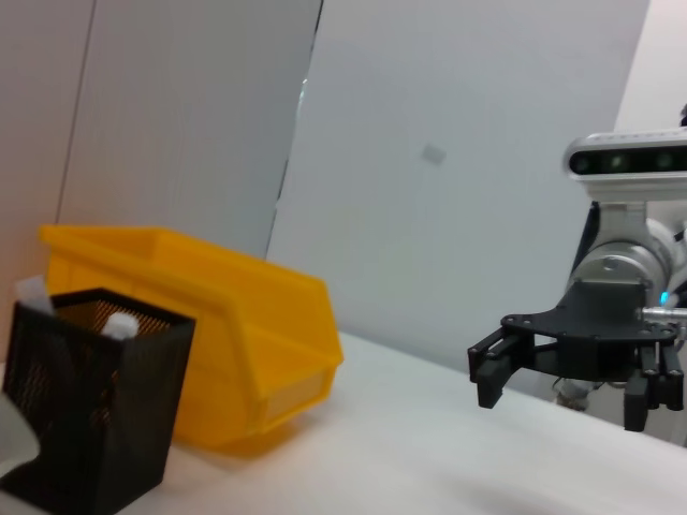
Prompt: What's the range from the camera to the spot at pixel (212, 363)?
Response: about 452 mm

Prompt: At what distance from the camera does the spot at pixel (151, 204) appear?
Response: about 652 mm

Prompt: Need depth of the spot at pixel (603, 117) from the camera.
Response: about 786 mm

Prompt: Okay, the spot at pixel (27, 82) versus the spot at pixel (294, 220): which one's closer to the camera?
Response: the spot at pixel (27, 82)

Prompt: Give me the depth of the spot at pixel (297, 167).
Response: about 898 mm

